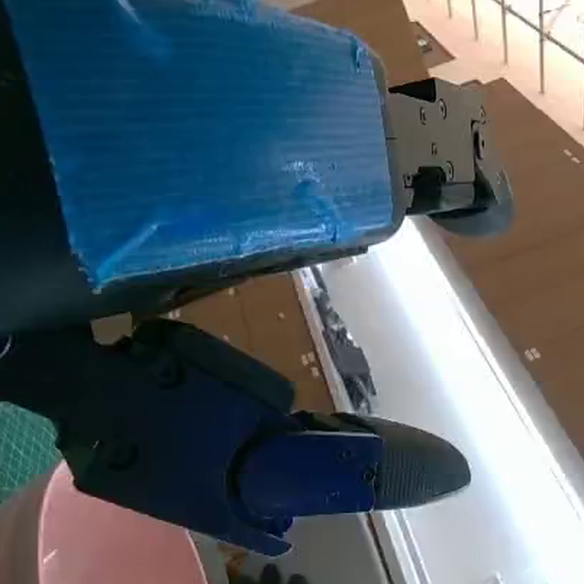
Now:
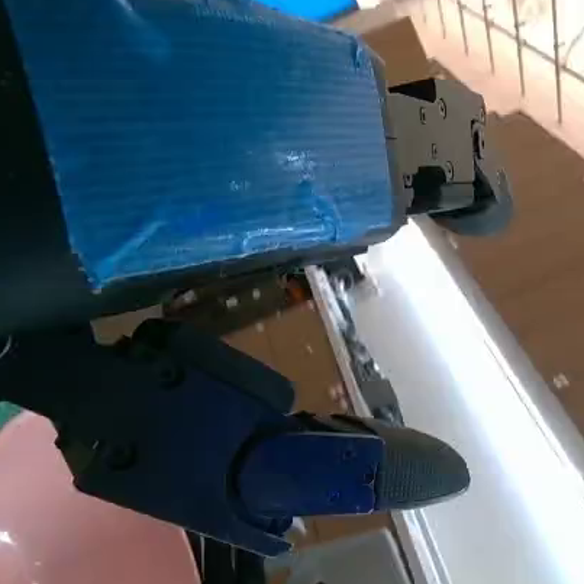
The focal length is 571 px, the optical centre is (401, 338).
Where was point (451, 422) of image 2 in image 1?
[422, 391]
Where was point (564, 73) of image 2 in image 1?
[548, 42]
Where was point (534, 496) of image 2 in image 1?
[502, 467]
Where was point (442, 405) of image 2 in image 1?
[414, 375]
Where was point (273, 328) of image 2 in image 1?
[245, 294]
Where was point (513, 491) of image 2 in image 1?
[482, 462]
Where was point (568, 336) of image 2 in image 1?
[542, 310]
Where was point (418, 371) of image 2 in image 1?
[391, 341]
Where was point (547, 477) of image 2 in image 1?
[515, 449]
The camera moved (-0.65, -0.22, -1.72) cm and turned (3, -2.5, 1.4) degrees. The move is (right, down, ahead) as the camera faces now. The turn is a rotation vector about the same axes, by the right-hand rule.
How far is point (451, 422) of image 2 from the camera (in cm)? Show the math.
Match in image 1: (422, 391)
Lens distortion: small
Corrected for the turn = (422, 391) rotated by (-3, 2.5, -1.4) degrees = (449, 421)
Parallax in x = 449 - 451 = -2 px, too small to triangulate
Estimated depth: about 233.0 cm
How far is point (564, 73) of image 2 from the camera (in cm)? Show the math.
Match in image 1: (548, 42)
Lens distortion: small
Corrected for the turn = (548, 42) rotated by (-3, 2.5, -1.4) degrees = (564, 72)
Parallax in y = 72 - 73 = -1 px, too small to triangulate
Estimated depth: about 387.5 cm
